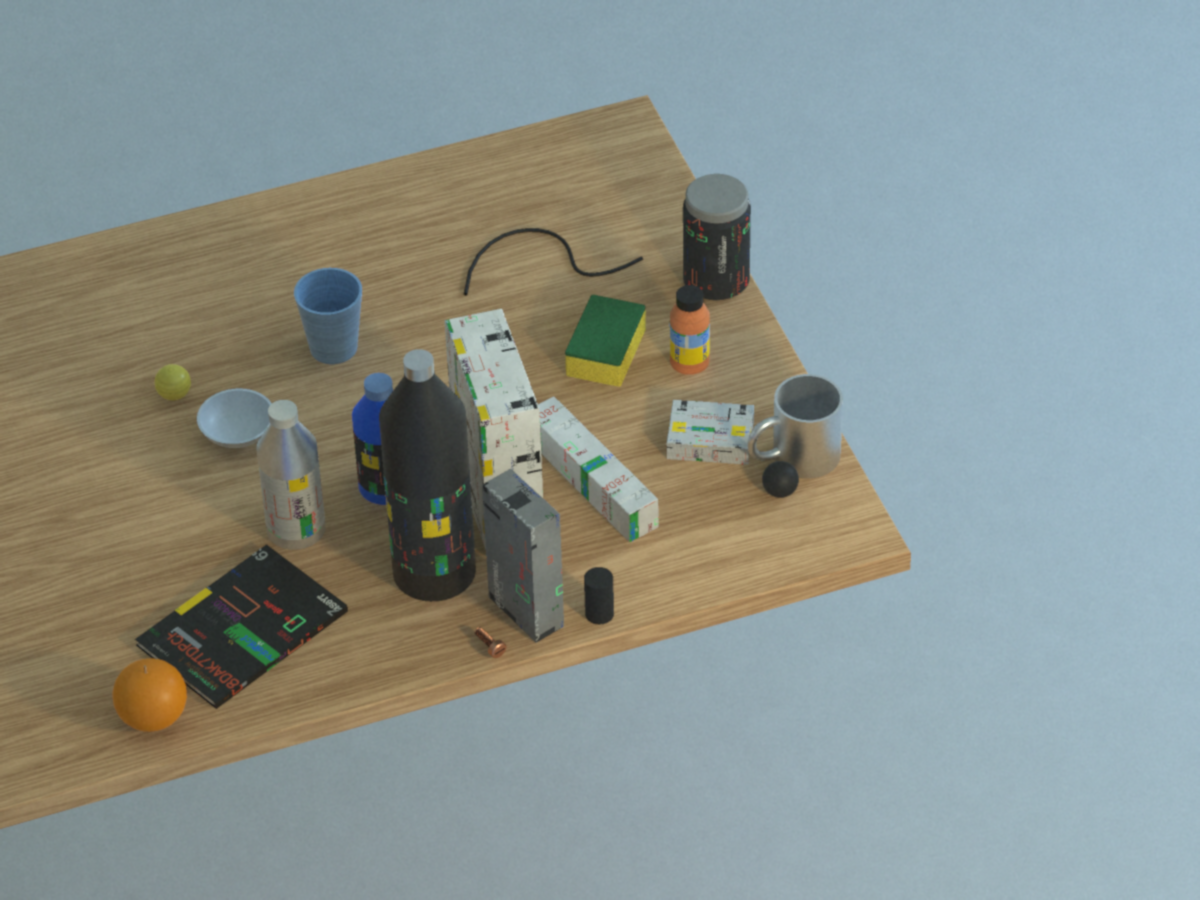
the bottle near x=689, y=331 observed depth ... 400cm
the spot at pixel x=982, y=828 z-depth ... 452cm
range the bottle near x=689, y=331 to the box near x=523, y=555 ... 42cm
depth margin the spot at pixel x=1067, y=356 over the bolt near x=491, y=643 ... 134cm
